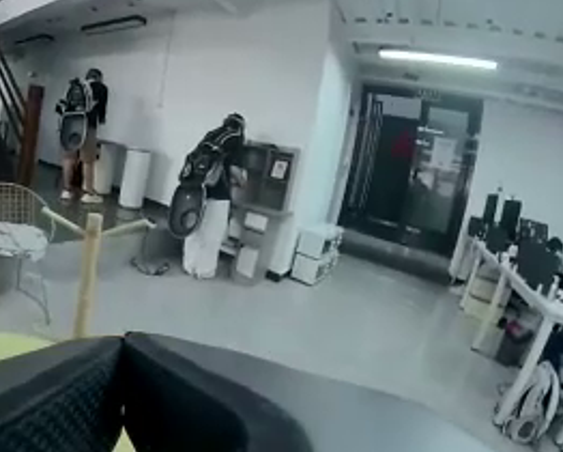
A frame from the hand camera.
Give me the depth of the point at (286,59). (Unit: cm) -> 316.0
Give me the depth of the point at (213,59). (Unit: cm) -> 335.6
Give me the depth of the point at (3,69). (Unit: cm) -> 323.2
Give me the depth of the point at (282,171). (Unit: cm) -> 321.6
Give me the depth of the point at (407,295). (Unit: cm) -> 408.7
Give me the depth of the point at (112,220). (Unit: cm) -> 290.6
